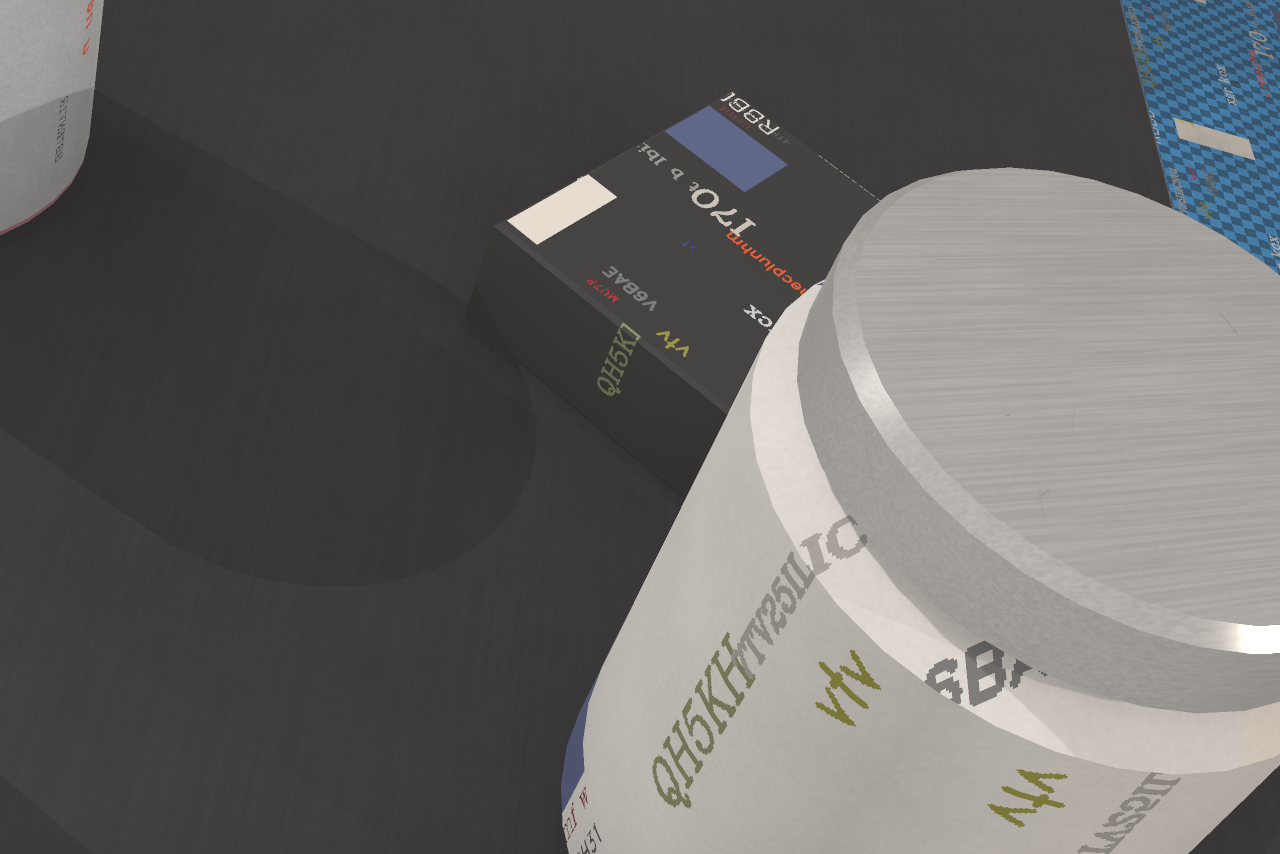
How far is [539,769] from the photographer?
27.7 cm

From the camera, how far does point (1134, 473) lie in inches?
7.60

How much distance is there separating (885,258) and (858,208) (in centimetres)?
15.3

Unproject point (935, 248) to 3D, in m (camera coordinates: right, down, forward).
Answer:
(0.034, -0.021, 0.209)

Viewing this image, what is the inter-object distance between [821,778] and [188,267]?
0.556 feet

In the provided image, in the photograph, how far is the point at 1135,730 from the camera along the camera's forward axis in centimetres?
19.2

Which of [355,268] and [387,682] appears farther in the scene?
[355,268]

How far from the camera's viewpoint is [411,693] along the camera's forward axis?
10.99 inches

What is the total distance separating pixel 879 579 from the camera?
0.638 feet

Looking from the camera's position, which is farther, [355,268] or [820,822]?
[355,268]

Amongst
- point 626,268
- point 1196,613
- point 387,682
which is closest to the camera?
point 1196,613

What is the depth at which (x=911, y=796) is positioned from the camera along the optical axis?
202 millimetres

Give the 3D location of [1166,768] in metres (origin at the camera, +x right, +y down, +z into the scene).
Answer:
(0.056, 0.036, 0.193)

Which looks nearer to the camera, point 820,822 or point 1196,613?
point 1196,613

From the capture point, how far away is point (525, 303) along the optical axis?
32.5 centimetres

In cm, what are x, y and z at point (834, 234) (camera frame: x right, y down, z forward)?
(3.7, -3.7, 34.8)

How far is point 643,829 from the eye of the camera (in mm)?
239

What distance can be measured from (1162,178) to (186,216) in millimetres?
239

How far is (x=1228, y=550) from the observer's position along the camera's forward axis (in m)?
0.19

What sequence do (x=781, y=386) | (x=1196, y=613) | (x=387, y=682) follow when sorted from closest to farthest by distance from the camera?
1. (x=1196, y=613)
2. (x=781, y=386)
3. (x=387, y=682)

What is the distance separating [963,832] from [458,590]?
4.50 inches
